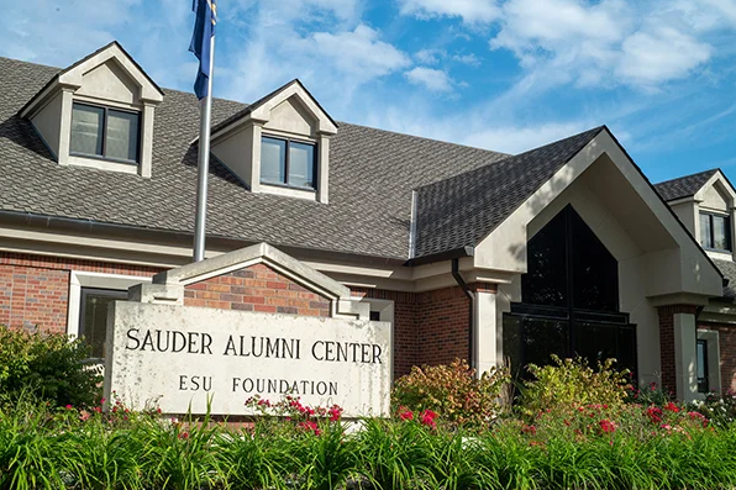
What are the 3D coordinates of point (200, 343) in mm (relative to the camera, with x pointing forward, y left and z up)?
(9852, 1797, -1061)

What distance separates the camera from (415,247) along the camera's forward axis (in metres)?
18.9

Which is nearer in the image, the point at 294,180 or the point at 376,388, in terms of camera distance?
the point at 376,388

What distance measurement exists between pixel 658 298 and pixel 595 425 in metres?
10.7

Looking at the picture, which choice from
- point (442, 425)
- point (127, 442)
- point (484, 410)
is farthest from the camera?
point (484, 410)

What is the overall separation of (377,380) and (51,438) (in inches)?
183

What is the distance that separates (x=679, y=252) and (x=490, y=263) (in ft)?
17.0

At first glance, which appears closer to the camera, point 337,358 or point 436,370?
point 337,358

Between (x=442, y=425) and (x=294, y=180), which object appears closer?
(x=442, y=425)

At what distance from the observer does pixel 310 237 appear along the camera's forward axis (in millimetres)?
17766

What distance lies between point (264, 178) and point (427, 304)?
4.36 m

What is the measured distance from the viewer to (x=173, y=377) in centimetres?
966

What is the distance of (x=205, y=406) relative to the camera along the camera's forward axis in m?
9.84

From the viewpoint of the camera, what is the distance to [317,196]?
19765 millimetres

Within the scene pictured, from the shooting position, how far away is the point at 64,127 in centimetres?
1697

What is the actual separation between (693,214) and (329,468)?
1961cm

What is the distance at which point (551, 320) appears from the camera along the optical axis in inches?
736

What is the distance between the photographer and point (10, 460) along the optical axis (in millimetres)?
6466

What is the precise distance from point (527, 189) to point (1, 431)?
41.8 feet

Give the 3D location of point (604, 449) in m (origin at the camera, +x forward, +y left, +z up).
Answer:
(8.67, -2.23, -1.94)

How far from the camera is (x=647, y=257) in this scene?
2014 cm

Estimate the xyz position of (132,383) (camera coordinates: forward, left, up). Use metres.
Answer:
(9.47, 2.43, -1.43)

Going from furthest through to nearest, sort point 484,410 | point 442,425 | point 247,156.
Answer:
point 247,156 → point 484,410 → point 442,425
